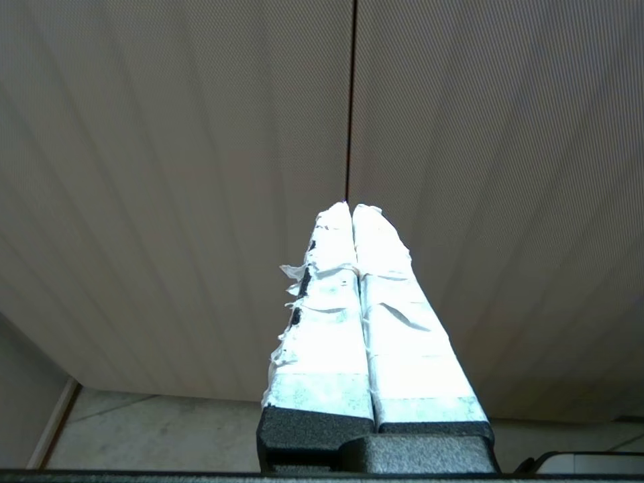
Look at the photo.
1. Depth-wise, which is further back, the ribbed cabinet doors near [488, 168] or point [111, 203]?
Point [111, 203]
2. Pick the farther one: point [603, 435] or point [312, 129].
Point [603, 435]
3. Who's closer to the camera, point [166, 33] or point [27, 349]?
Point [166, 33]
4. What's the depth to point [370, 153]? A rough figure will do.
31 cm
5. Distance of point [2, 279] from the lens? A rough figure will do.
48 cm
